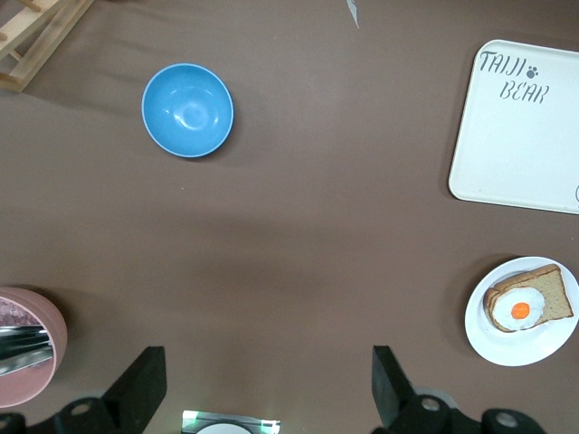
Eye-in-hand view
Q: Before the grasp: does the blue bowl located at 187,104 fit within a 8 cm grip aperture?
(1) No (2) Yes
A: (1) No
Q: Can you tell me which is farther away, the white plate located at 526,347 or the blue bowl located at 187,104?
(1) the blue bowl (2) the white plate
A: (2) the white plate
Q: From where this photo was taken, how far away is the fried egg located at 517,311?
(1) 62.9 cm (2) 115.5 cm
A: (1) 62.9 cm
